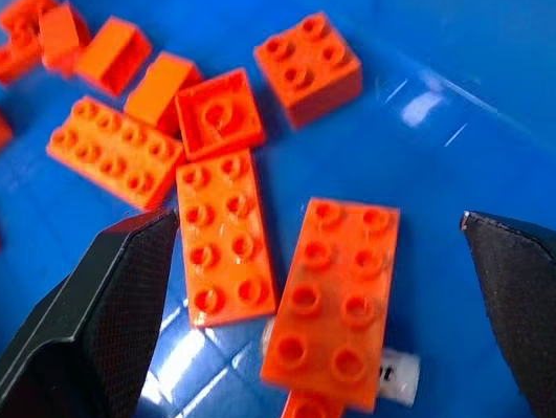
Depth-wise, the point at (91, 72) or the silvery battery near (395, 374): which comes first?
The silvery battery near (395, 374) is closer.
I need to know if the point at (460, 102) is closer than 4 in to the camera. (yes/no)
no
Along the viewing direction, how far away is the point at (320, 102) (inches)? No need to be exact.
That's 6 in.
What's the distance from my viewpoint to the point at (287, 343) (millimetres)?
Somewhere near 121 mm.
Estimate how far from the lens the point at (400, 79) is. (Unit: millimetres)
That's 162 mm.
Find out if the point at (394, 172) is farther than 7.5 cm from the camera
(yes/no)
yes
